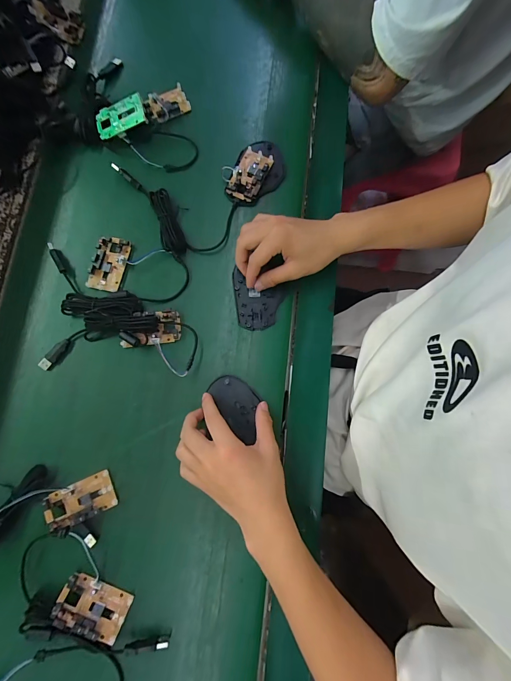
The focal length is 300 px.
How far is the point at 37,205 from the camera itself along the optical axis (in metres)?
0.463

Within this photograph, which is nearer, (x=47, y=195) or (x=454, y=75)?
(x=47, y=195)

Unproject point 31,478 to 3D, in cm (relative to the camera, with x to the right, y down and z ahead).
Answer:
(-27.8, 17.1, 37.3)

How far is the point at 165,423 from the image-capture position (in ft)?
1.297

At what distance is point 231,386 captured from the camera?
400mm

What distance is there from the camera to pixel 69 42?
52.6 cm

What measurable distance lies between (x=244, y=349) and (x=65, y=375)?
0.805 ft

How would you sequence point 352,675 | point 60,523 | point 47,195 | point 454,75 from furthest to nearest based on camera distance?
1. point 454,75
2. point 47,195
3. point 60,523
4. point 352,675

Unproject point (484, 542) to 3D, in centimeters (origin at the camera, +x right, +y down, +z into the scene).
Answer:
(15.3, 13.5, 20.0)

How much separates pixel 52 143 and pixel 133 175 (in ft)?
0.432

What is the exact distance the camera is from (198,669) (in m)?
0.345

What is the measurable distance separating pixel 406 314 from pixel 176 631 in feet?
1.577

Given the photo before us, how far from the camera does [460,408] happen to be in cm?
23.1

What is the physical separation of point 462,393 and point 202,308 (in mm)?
312

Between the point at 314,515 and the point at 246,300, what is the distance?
30.0 centimetres

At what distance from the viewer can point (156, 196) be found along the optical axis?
1.468 feet

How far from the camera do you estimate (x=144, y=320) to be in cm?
39.9

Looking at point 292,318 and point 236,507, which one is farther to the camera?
point 292,318

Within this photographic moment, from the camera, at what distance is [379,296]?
0.538m

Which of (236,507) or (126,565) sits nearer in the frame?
(236,507)

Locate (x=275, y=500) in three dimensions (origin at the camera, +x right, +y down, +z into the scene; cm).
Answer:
(2.1, 16.4, 30.8)

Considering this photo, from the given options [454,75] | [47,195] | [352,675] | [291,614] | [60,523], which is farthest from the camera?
[454,75]

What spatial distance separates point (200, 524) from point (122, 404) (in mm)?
183
